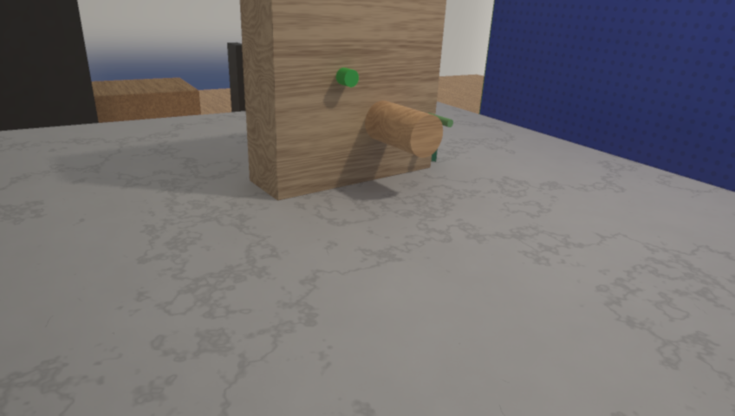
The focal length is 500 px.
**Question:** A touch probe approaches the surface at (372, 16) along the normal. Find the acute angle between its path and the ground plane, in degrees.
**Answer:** Approx. 0°

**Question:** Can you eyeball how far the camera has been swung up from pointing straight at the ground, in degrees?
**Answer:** Approx. 67°

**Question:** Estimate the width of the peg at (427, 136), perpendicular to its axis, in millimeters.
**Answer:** Approx. 39 mm

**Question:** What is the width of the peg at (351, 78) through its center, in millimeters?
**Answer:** Approx. 15 mm

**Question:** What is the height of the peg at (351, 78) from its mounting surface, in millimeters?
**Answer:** Approx. 14 mm

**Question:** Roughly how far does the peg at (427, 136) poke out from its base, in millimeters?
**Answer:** Approx. 67 mm

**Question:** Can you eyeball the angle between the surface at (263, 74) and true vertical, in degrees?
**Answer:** Approx. 0°

